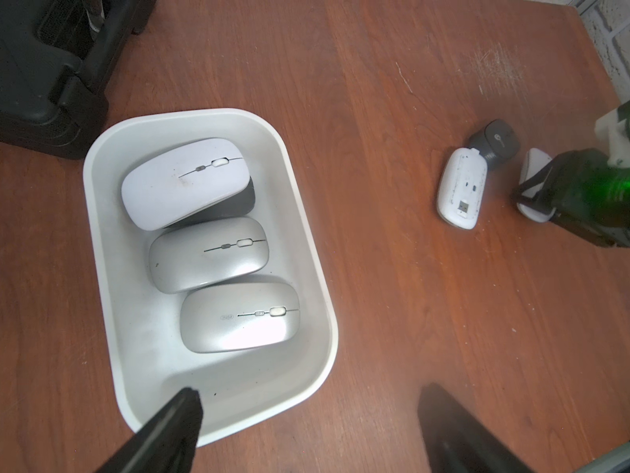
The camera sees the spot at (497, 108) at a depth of 0.44 m.
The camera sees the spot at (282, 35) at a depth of 0.37 m.
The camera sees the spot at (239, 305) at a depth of 0.24 m.
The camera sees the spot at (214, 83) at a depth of 0.33 m.
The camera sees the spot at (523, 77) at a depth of 0.48 m.
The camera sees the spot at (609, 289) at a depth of 0.40 m.
